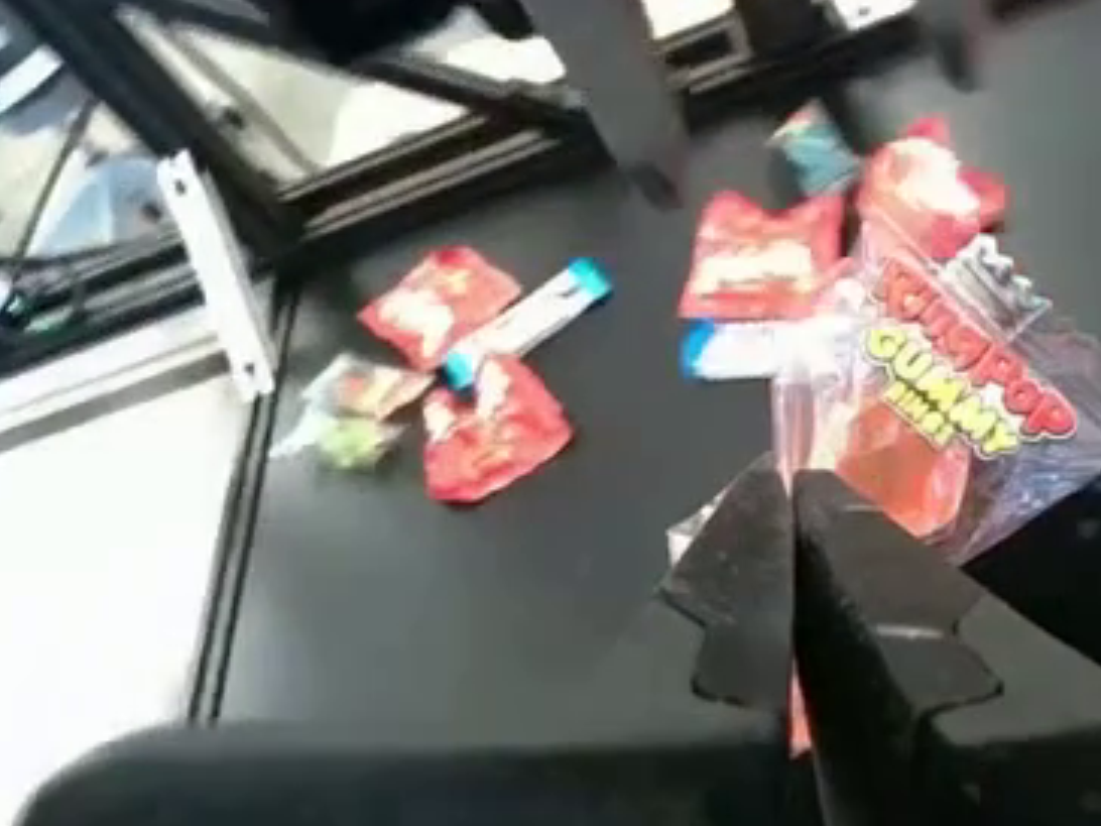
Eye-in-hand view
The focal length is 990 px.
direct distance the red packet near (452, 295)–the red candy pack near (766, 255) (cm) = 19.0
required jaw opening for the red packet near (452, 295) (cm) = 7.1
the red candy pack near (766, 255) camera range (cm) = 49.8
